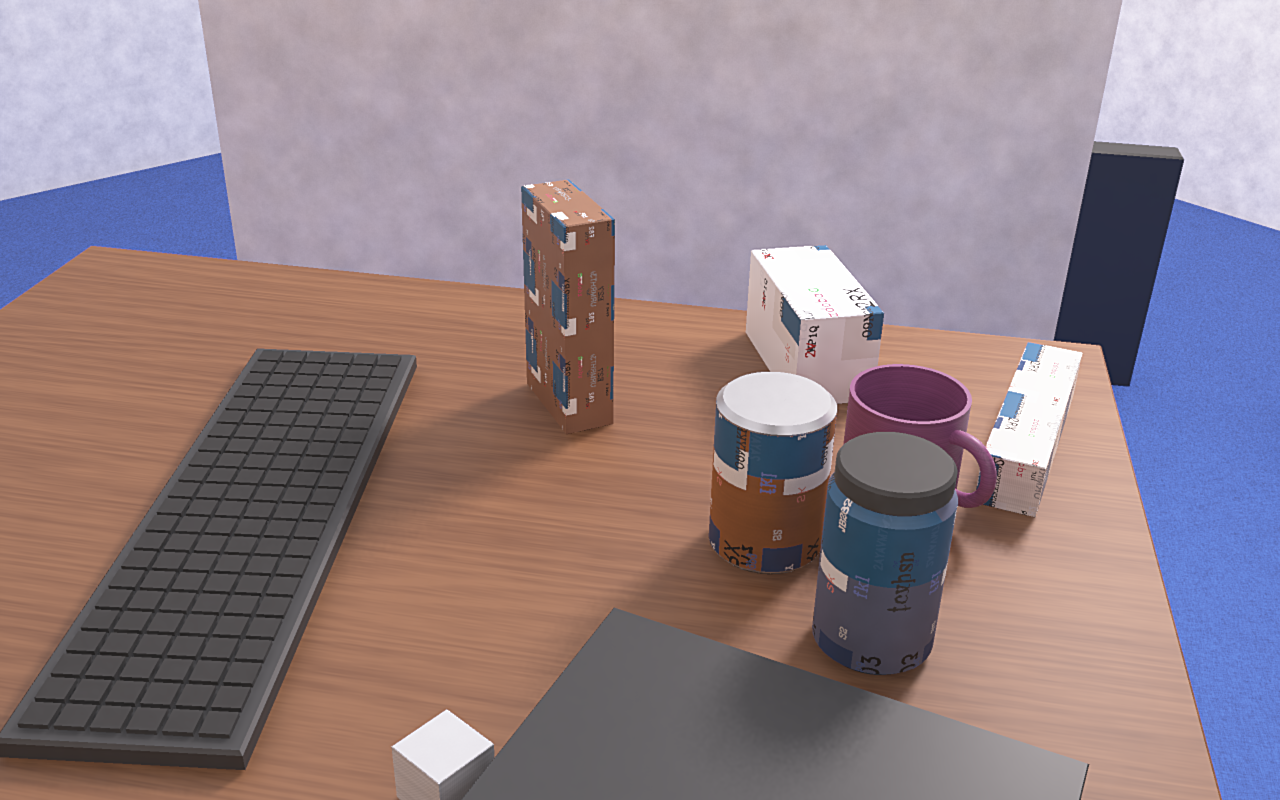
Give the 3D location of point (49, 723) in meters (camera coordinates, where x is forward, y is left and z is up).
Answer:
(0.661, 0.306, -0.168)

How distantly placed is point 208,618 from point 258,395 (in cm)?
26.5

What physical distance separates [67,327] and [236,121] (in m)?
0.459

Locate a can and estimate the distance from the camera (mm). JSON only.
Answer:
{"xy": [771, 471], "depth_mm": 764}

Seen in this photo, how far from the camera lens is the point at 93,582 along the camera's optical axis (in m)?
0.788

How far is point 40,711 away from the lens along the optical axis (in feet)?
2.191

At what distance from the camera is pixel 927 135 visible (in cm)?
132.1

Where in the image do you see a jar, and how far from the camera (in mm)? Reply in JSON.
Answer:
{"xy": [884, 552], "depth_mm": 679}

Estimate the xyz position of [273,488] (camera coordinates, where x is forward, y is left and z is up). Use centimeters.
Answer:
(85.0, 24.4, -5.9)

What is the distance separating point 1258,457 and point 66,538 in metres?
2.411

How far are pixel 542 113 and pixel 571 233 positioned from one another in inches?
21.98

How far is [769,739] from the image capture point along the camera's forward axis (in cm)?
62.9

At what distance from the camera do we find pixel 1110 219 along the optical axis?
266.7 centimetres

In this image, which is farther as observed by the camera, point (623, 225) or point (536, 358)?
point (623, 225)

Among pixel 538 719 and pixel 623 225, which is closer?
pixel 538 719

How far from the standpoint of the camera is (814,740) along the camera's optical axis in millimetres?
629

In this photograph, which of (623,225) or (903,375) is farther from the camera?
(623,225)

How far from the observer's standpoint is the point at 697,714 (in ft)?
2.108

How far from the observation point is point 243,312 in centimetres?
111.4
